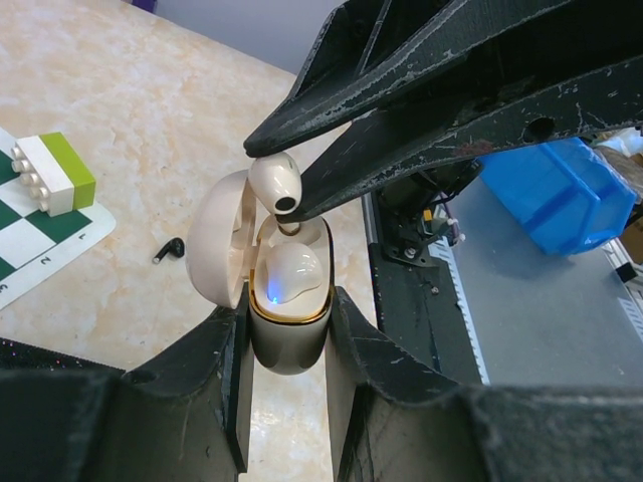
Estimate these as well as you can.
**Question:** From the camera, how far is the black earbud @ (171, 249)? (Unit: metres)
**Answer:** Depth: 0.384 metres.

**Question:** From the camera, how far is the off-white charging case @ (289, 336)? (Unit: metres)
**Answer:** Depth: 0.109 metres.

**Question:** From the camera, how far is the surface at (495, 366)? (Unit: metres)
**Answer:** Depth: 0.498 metres.

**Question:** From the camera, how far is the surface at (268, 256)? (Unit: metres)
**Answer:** Depth: 0.116 metres.

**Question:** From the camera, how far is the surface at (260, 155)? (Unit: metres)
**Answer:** Depth: 0.120 metres.

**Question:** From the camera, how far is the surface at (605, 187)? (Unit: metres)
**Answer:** Depth: 0.749 metres.

